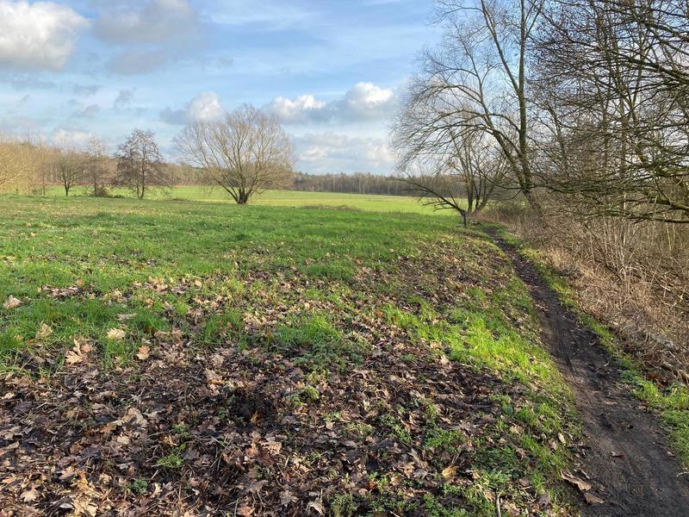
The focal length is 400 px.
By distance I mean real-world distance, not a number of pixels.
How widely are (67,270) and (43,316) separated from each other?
2266mm

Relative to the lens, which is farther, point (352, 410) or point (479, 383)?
point (479, 383)

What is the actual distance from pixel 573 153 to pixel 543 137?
14.0 feet

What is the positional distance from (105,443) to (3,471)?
678mm

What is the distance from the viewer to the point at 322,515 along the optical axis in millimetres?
3156

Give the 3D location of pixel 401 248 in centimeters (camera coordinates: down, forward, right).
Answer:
(-35, 1391, 201)

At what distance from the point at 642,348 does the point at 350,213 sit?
79.1 feet

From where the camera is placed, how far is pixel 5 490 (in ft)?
9.36

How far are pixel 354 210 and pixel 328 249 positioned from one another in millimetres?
25791

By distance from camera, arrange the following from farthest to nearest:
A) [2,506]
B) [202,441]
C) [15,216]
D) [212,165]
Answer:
[212,165] > [15,216] > [202,441] > [2,506]

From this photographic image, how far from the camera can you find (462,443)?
13.7 ft

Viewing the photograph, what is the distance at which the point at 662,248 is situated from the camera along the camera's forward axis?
37.7 ft

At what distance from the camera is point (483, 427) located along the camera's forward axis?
14.8 feet

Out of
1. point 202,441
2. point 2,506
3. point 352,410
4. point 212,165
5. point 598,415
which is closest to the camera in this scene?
point 2,506

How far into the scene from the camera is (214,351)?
5.31m

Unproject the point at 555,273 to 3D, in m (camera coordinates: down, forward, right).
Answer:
(0.56, 14.62, 7.76)

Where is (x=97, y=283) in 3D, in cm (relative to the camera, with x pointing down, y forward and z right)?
(41, 665, -414)

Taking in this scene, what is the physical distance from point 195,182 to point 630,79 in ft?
156

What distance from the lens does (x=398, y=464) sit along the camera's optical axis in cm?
379

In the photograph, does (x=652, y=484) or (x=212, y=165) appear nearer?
(x=652, y=484)

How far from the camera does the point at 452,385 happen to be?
540 centimetres

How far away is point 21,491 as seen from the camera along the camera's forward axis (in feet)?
9.43

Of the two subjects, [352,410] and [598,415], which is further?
[598,415]
